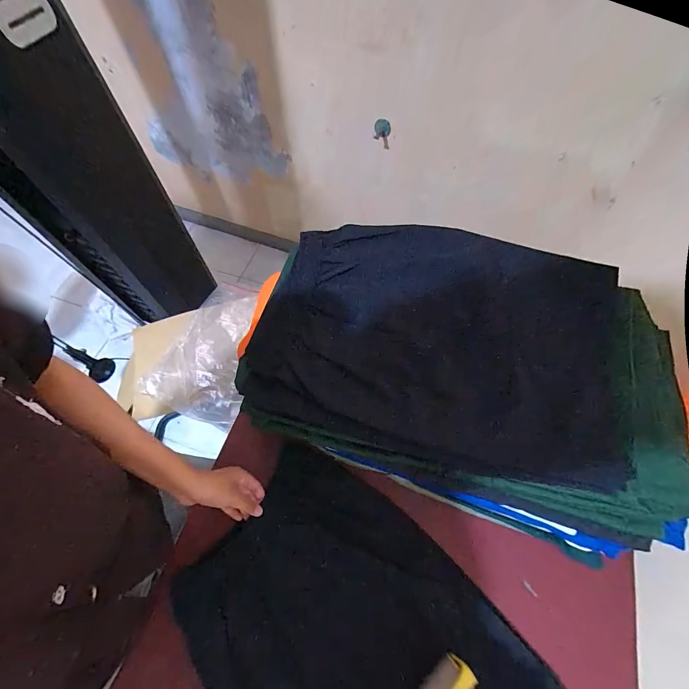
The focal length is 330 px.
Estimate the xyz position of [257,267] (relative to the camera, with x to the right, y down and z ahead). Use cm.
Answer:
(-44.9, -39.9, 167.9)

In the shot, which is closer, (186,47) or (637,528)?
(637,528)

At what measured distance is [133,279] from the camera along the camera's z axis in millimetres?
1007

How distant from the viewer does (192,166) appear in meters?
1.413

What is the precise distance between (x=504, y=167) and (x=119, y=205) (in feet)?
3.870

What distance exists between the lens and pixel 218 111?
3.889 ft

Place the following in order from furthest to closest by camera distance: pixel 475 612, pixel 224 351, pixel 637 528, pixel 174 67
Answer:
pixel 174 67, pixel 224 351, pixel 475 612, pixel 637 528

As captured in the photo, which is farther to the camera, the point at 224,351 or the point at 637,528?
the point at 224,351

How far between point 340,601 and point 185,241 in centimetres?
99.7

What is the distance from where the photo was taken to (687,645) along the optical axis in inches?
16.00

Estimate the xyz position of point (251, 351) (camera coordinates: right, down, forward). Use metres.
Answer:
(-0.129, 0.010, 0.451)

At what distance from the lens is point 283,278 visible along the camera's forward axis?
504 millimetres

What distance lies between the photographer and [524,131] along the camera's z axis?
3.185 feet

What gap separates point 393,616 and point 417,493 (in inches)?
6.32

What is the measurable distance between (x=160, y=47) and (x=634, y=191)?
1.544 metres

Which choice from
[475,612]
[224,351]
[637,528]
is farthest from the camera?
[224,351]

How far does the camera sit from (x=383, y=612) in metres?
0.453

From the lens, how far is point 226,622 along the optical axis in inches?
17.30

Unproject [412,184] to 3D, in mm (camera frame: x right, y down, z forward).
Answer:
(274, -646, 1313)

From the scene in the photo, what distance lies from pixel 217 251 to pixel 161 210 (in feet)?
2.712

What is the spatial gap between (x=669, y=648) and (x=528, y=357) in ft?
1.369

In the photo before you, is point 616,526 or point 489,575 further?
point 489,575

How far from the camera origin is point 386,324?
1.450ft
